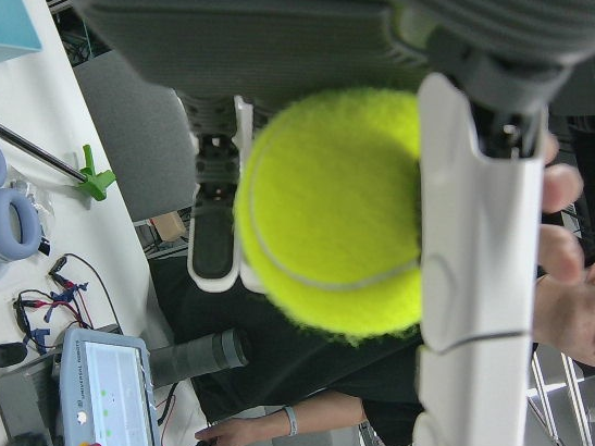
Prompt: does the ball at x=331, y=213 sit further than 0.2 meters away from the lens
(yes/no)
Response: No

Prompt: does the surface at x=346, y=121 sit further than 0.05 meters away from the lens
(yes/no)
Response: Yes

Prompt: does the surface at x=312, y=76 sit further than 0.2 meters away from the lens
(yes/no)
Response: No

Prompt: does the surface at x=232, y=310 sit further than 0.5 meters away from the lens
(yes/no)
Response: Yes

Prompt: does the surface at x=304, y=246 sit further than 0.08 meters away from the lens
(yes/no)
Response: Yes

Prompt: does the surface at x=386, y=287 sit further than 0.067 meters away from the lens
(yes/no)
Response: Yes

